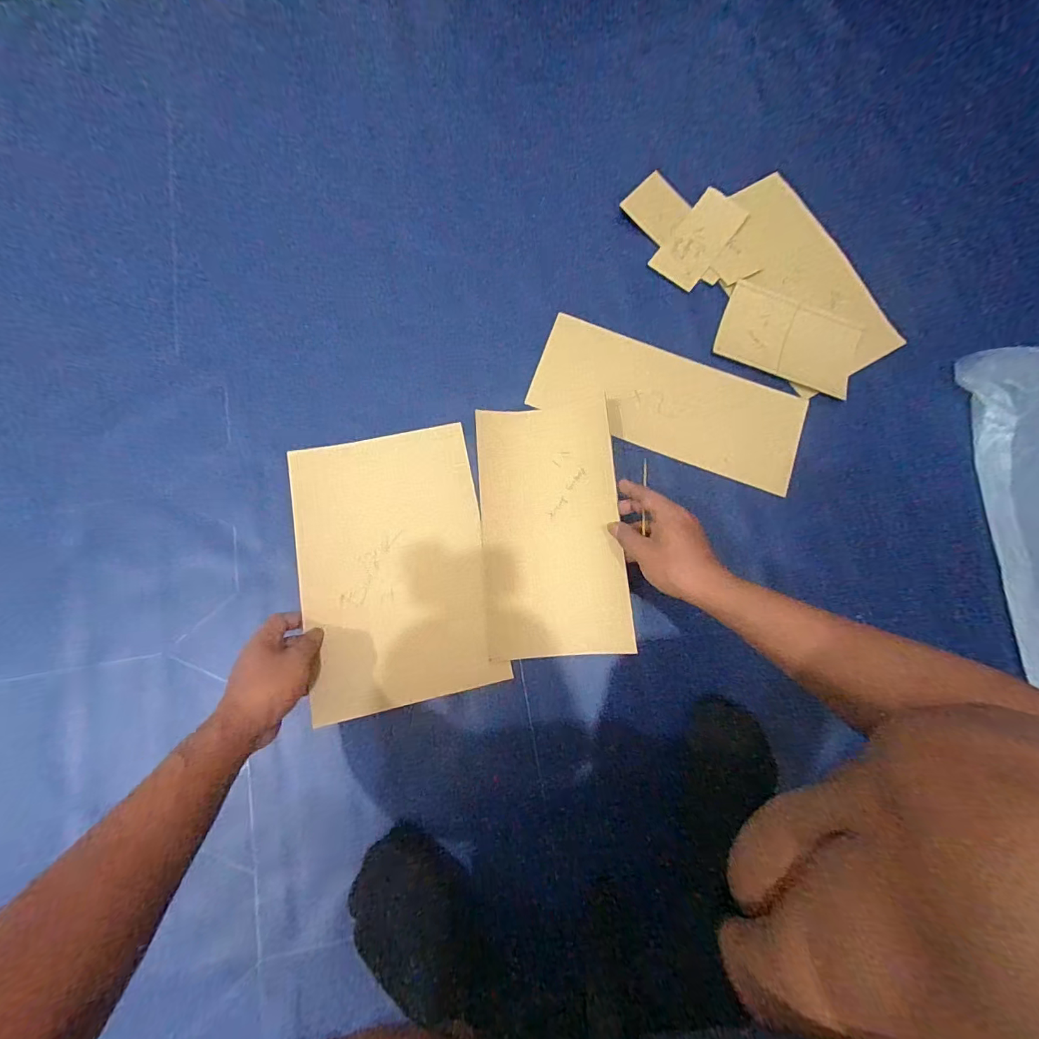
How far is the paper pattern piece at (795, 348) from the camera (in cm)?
61.1
